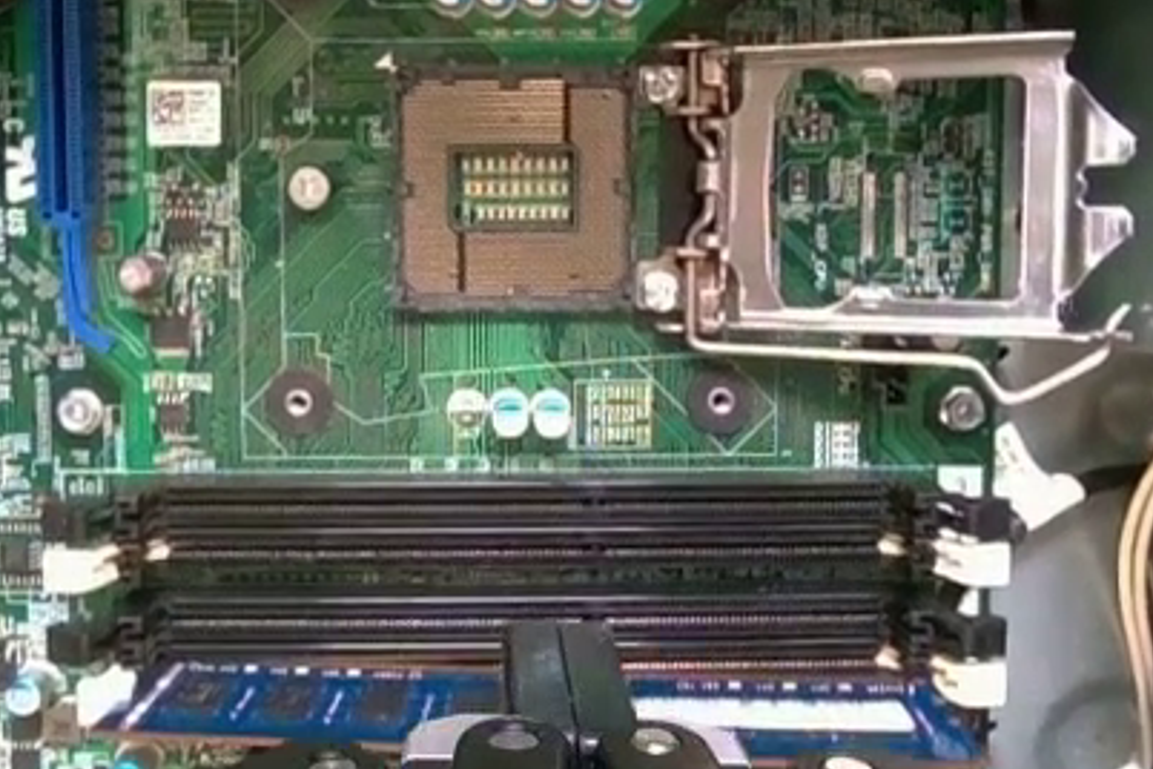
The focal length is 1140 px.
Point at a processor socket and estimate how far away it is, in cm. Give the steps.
Pixel: (520, 190)
Edge pixels: (514, 81), (514, 308)
Size in the image = 308 - 81 = 227 px
Actual size: about 4.0 cm
Depth = focal length * actual size / size in the image = 1140 * 4.0 / 227 = 20.1 cm
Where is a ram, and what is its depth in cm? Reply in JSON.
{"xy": [305, 698], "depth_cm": 18.5}
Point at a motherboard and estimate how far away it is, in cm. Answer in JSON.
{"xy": [305, 268], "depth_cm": 20.2}
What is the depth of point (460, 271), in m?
0.20
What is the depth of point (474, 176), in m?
0.20
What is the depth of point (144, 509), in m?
0.20
